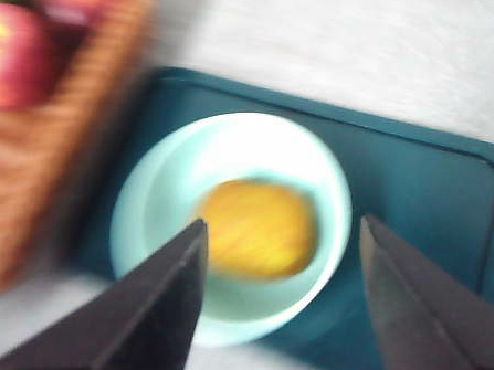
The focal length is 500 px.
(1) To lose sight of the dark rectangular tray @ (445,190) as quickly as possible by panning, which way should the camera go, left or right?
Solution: left
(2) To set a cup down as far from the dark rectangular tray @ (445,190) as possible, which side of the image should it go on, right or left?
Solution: left
